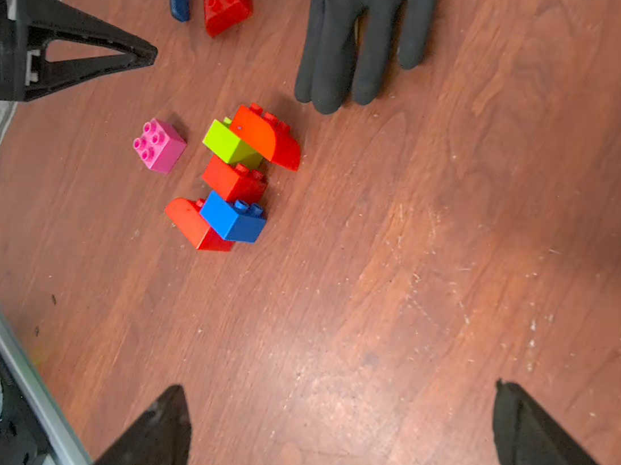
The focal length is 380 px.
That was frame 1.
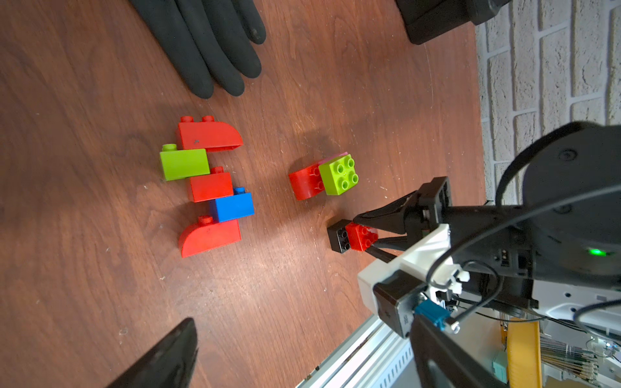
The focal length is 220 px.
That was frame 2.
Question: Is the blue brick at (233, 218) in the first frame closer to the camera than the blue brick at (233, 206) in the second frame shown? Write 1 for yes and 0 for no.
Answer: 0

